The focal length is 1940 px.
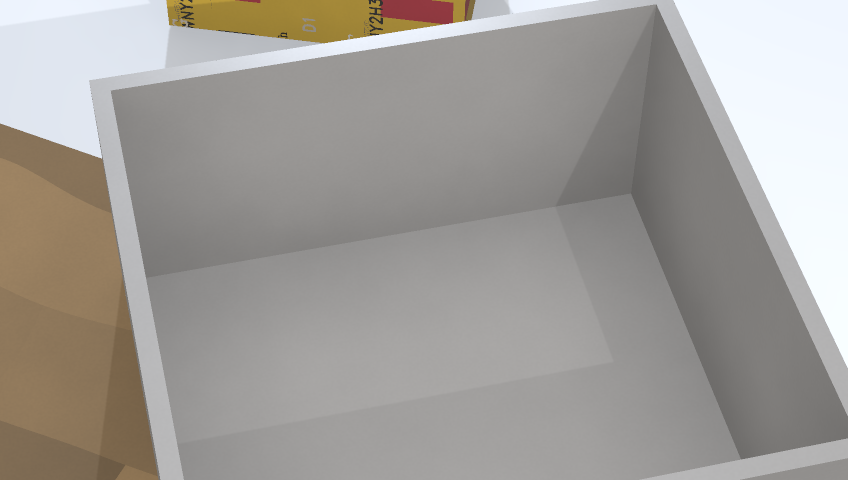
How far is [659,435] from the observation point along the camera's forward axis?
48.1 centimetres

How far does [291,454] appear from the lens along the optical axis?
476mm

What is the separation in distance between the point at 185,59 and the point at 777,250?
212 millimetres

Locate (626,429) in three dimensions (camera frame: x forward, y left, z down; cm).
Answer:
(48.2, -5.0, 4.7)

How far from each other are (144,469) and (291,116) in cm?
9.4

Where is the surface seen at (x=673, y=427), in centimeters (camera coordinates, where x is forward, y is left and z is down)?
(48.2, -6.2, 4.7)

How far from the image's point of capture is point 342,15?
565mm

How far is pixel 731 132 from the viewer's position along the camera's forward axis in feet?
1.48

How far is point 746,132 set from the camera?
55.3cm

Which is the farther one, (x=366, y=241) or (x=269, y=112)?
(x=366, y=241)

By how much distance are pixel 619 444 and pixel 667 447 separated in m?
0.01

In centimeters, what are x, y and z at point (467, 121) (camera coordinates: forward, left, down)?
(49.6, -1.1, -3.0)

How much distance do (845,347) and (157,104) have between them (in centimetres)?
18.7

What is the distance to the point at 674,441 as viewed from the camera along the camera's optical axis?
1.573ft

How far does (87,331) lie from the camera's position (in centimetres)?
50.4

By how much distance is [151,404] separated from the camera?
0.40 metres

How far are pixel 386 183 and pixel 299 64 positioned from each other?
5.2cm

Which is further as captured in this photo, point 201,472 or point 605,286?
point 605,286

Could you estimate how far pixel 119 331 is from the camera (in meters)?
0.50

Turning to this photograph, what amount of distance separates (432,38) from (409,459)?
103mm
